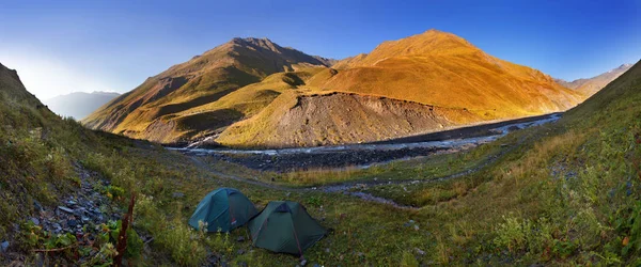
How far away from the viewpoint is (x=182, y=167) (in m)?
23.9

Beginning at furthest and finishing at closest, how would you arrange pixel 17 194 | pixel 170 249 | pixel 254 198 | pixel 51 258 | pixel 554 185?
pixel 254 198
pixel 554 185
pixel 170 249
pixel 17 194
pixel 51 258

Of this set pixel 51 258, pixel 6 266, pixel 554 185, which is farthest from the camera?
pixel 554 185

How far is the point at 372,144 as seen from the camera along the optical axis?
159 feet

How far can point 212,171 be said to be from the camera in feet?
88.8

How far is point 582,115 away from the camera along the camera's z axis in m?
20.7

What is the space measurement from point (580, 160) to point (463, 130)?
5155 centimetres

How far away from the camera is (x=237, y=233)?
39.0 feet

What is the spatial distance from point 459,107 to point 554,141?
71.1m

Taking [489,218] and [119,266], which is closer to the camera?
[119,266]

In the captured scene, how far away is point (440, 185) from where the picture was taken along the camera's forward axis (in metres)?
16.7

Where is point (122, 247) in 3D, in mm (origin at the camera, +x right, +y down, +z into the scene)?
(-3215, 1846, 4531)

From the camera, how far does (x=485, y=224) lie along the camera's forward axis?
27.6 ft

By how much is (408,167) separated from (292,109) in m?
37.8

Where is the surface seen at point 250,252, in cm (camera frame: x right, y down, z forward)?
(-252, 428, 1005)

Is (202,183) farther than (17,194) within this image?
Yes

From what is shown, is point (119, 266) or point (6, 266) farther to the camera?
point (119, 266)

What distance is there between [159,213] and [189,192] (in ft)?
16.5

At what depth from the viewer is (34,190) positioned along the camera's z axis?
17.6 ft

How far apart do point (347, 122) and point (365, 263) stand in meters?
49.5

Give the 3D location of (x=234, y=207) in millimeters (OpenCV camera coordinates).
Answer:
(-3890, 3358, 12633)

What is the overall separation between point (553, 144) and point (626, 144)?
234 inches

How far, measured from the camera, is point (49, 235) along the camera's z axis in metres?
4.49
